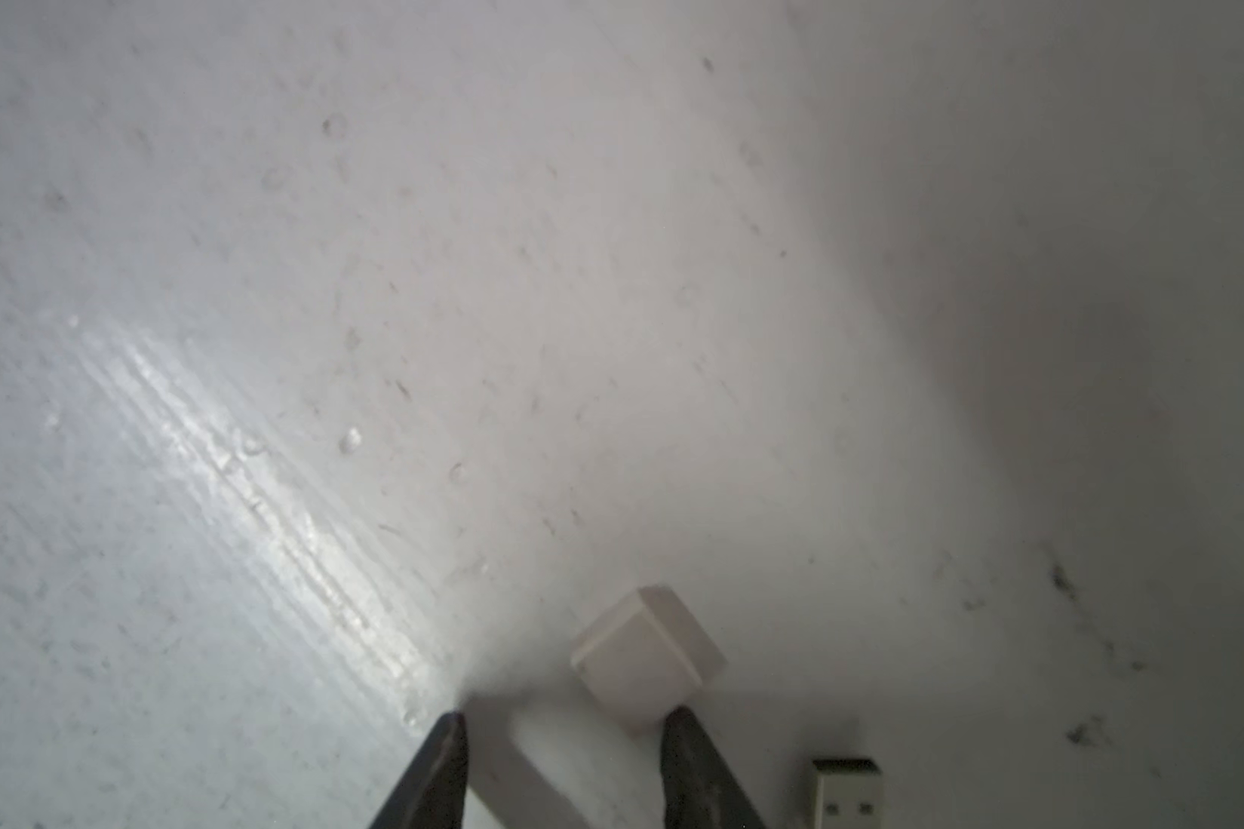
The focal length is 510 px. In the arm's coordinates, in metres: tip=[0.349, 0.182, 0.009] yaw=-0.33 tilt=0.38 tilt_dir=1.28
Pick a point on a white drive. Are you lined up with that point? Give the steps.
White drive: at (846, 794)
Going straight down, the gripper lands at: (567, 732)
Error right in the picture ≈ 0.051 m
Error up in the picture ≈ -0.008 m
Picture right, in the arm's axes = (cos(yaw), sin(yaw)) = (cos(-0.33), sin(-0.33)) = (0.946, -0.324)
Picture up, in the arm's axes = (-sin(yaw), cos(yaw)) = (0.324, 0.946)
Move = error right × picture right + error up × picture up = 0.051 × (0.946, -0.324) + (-0.008) × (0.324, 0.946) = (0.046, -0.024) m
Target = tip + move = (0.349, 0.182) + (0.046, -0.024) = (0.395, 0.158) m
Length of the move = √(0.046² + (-0.024)²) = 0.052 m
Lined up (within 0.02 m)? 0.052 ≥ 0.02, so no
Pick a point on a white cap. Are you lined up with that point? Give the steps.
White cap: at (645, 659)
Going straight down, the gripper lands at: (567, 732)
Error right in the picture ≈ 0.014 m
Error up in the picture ≈ 0.015 m
Picture right, in the arm's axes = (cos(yaw), sin(yaw)) = (cos(-0.33), sin(-0.33)) = (0.946, -0.324)
Picture up, in the arm's axes = (-sin(yaw), cos(yaw)) = (0.324, 0.946)
Move = error right × picture right + error up × picture up = 0.014 × (0.946, -0.324) + 0.015 × (0.324, 0.946) = (0.018, 0.010) m
Target = tip + move = (0.349, 0.182) + (0.018, 0.010) = (0.367, 0.192) m
Length of the move = √(0.018² + 0.010²) = 0.021 m
Lined up (within 0.02 m)? 0.021 ≥ 0.02, so no
